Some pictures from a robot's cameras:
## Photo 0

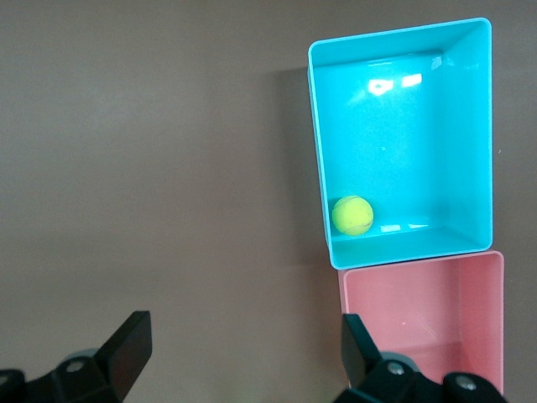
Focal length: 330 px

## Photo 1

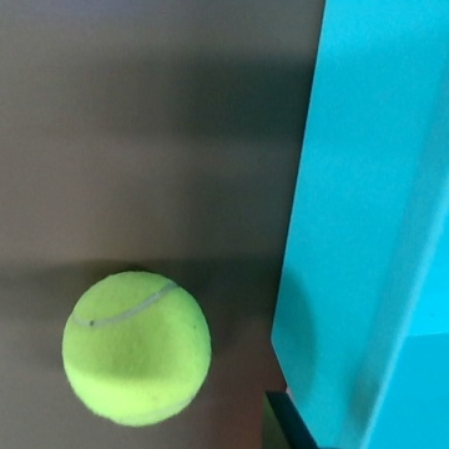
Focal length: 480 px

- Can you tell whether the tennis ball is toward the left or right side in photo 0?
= right
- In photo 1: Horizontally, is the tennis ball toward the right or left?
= left
